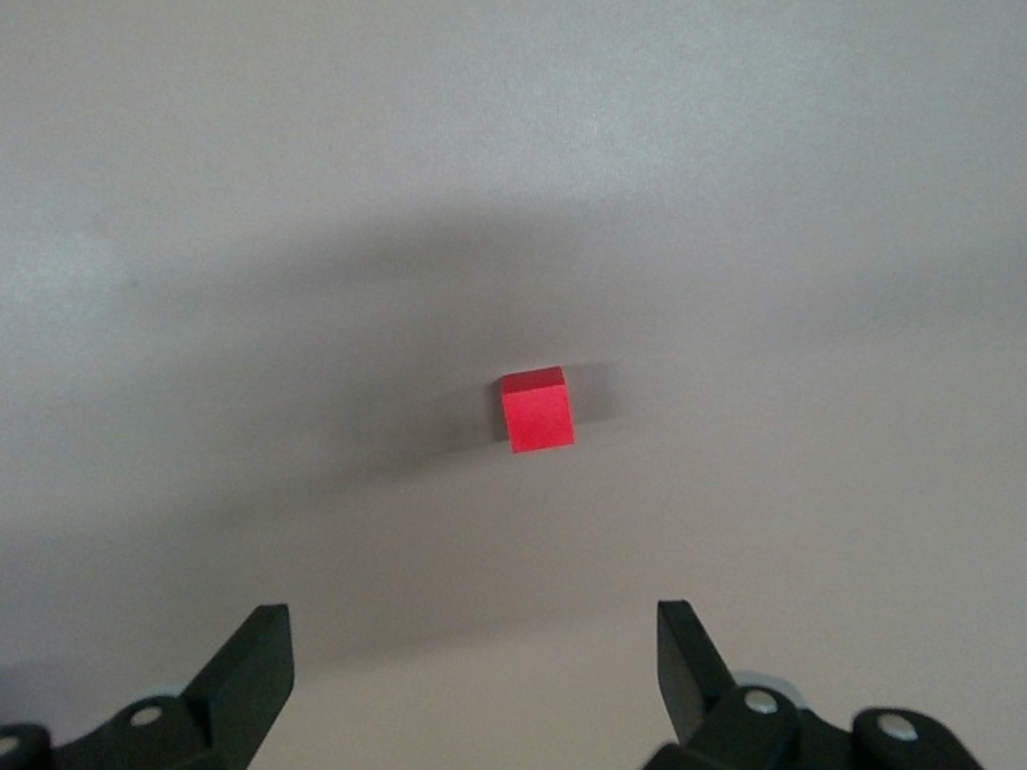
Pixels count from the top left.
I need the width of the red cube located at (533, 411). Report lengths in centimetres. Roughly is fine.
The red cube located at (533, 411) measures 4 cm across.

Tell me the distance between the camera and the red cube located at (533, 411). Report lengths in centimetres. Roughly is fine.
The red cube located at (533, 411) sits 34 cm from the camera.

